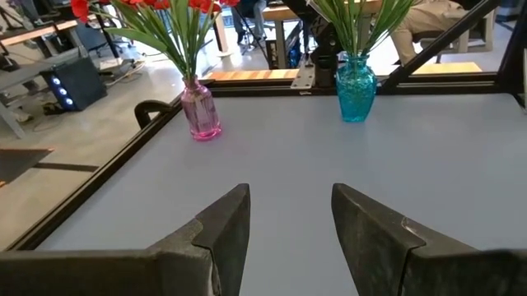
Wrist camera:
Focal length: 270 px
end effector lateral offset to the blue vase near (x=356, y=76): 6 inches to the right
jaw tips to the blue vase near (x=356, y=76) forward along the gripper's axis: 16 inches
